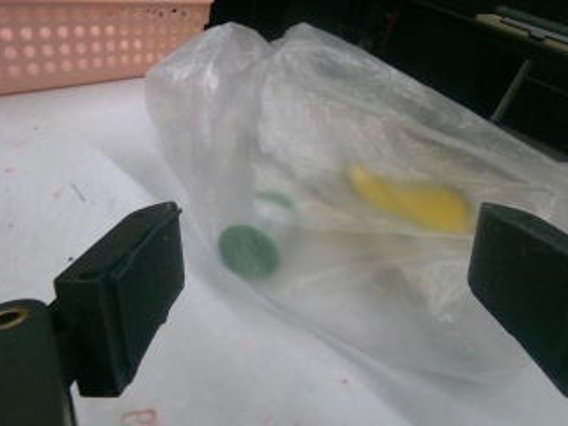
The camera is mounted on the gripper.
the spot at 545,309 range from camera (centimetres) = 7.4
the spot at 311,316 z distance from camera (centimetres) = 22.4
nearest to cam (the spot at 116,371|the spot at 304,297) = spot at 116,371
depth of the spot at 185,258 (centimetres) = 24.4
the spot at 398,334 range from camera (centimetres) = 21.1
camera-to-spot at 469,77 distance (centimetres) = 150.7
